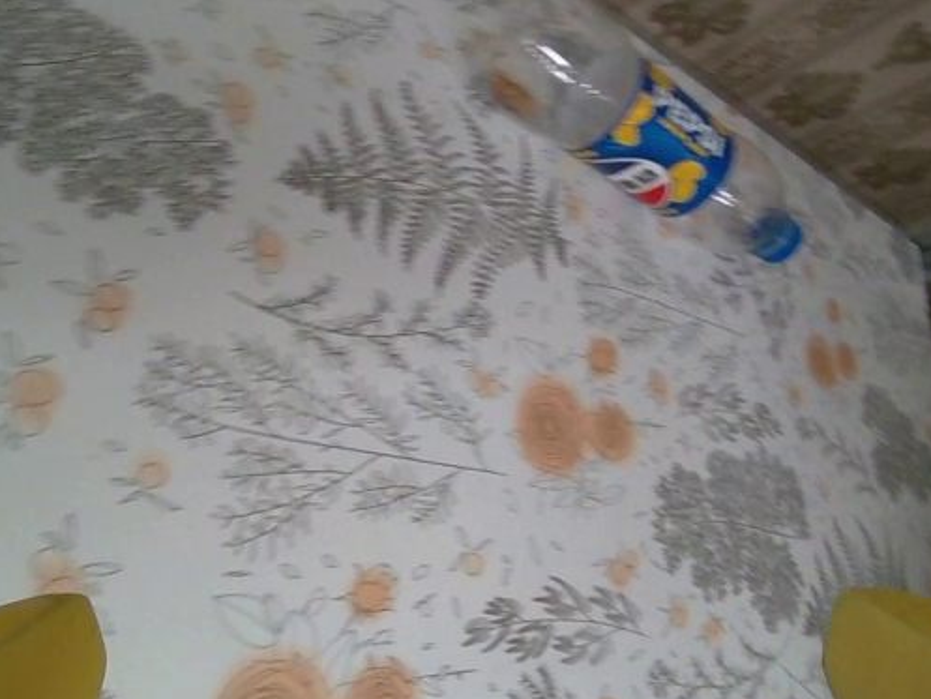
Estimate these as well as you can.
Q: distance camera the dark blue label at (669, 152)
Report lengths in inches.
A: 14.3in
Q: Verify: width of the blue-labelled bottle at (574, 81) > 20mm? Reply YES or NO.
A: YES
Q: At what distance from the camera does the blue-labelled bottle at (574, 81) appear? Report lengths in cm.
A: 34.3cm
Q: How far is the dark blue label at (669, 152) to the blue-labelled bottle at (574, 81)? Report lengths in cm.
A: 6.1cm
